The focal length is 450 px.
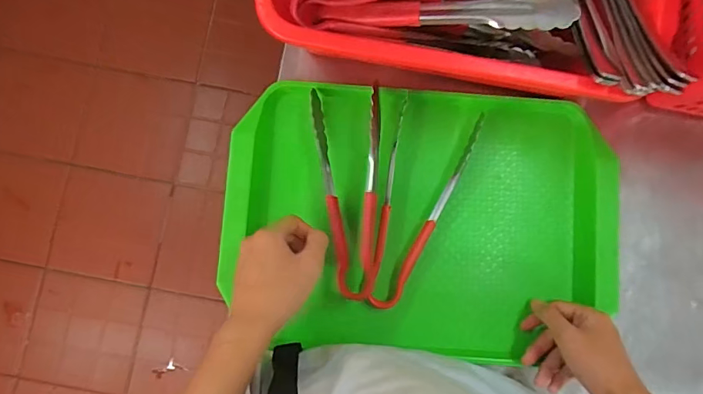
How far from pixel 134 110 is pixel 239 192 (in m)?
0.983

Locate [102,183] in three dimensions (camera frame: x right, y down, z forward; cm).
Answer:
(-69.7, -3.8, 126.9)

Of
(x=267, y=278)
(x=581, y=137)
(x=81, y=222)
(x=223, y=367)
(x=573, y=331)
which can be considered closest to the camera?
(x=223, y=367)

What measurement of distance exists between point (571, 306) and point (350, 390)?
0.270 m

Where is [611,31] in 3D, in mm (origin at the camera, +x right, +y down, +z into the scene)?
(257, -163, 448)

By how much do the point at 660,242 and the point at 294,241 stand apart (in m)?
0.421

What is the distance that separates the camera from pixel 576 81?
426 mm

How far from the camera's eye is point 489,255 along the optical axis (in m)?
0.515

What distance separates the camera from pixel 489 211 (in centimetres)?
51.7

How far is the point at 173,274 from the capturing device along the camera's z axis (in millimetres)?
1291

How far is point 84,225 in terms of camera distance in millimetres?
1255

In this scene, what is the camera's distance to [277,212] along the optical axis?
1.701ft

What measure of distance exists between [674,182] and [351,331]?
1.364 feet

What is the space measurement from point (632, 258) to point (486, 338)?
0.635 feet

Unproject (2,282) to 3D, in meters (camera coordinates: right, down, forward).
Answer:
(-0.928, 0.227, 1.208)

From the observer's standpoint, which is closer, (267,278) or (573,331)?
(267,278)

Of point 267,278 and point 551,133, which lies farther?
point 551,133

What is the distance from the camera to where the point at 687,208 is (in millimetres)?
534

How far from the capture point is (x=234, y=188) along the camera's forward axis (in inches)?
19.25

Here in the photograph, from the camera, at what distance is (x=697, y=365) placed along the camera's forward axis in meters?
0.504

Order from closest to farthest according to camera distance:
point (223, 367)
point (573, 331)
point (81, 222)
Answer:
1. point (223, 367)
2. point (573, 331)
3. point (81, 222)

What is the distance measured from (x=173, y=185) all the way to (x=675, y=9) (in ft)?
3.901

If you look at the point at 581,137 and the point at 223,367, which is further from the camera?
the point at 581,137
